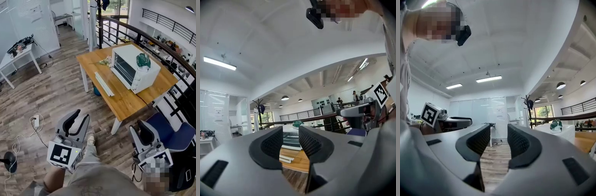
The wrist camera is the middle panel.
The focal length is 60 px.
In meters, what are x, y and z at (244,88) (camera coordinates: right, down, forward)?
(-2.619, -0.475, 2.112)

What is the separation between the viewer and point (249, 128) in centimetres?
194.5

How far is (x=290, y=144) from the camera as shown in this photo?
0.65 metres

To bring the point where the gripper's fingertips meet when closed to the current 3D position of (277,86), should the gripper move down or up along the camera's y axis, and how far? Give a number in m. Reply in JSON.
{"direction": "up", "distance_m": 0.434}

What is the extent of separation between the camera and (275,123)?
172.8 centimetres

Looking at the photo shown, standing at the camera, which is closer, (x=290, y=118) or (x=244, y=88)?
(x=244, y=88)

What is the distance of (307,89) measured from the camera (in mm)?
6369

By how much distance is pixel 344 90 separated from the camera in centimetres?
533.1

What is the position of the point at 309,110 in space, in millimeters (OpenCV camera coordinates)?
(1336, 1453, 6440)

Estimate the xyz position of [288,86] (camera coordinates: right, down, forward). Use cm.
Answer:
(-78.5, -96.8, 496.9)

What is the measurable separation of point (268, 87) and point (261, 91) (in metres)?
0.43

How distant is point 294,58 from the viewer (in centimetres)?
164.7

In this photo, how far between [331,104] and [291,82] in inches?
222.79

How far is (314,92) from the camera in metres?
6.29

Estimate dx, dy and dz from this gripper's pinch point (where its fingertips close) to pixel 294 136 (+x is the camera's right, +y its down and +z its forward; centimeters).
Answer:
(-3.6, 54.9, 69.2)

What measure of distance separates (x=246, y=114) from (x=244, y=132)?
1.18 m

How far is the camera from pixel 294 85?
206.00 inches

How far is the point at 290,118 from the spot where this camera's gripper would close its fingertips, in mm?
7514

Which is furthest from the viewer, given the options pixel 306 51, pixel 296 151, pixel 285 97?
pixel 285 97

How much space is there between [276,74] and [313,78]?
12.086 ft

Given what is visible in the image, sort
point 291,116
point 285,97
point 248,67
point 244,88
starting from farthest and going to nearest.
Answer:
1. point 291,116
2. point 285,97
3. point 244,88
4. point 248,67

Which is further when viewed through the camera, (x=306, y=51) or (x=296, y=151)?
(x=306, y=51)

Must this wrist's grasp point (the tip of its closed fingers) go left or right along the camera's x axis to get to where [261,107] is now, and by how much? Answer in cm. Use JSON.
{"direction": "left", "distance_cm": 92.2}

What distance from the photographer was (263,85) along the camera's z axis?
2.07 metres

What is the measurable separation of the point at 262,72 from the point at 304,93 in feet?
16.44

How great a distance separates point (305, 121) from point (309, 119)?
4.04 inches

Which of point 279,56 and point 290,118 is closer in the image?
point 279,56
